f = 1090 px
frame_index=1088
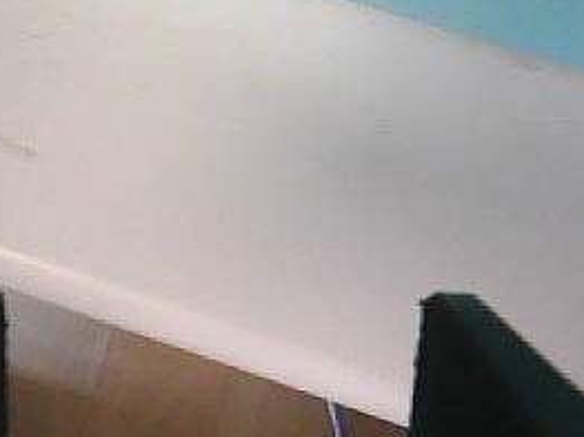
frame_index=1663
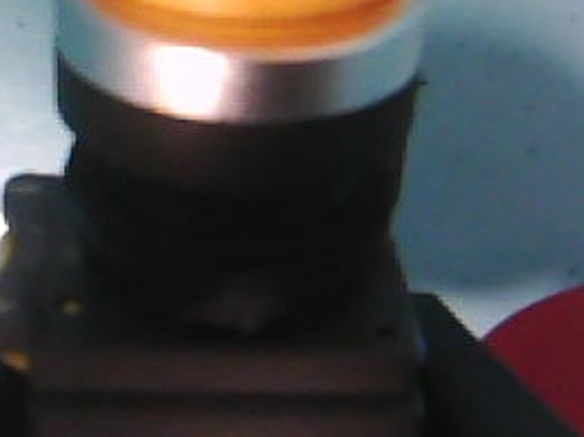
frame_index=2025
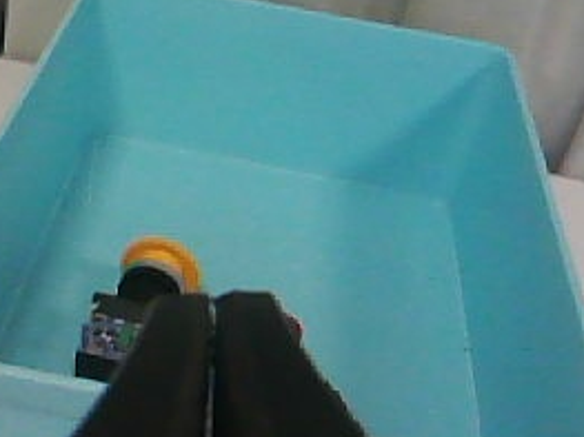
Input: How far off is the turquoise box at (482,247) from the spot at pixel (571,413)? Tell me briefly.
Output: About 0.165 m, straight-line.
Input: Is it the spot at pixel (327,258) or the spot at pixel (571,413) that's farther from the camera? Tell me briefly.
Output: The spot at pixel (327,258), by depth.
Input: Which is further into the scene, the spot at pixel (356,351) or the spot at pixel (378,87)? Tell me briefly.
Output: Farther: the spot at pixel (378,87)
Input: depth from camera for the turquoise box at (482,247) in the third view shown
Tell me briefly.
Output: 0.553 m.
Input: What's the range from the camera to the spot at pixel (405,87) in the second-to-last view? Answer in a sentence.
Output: Its depth is about 0.085 m.
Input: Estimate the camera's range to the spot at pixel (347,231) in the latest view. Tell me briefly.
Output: Roughly 0.603 m.
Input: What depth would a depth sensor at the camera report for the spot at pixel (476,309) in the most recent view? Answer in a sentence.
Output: That's 0.543 m.
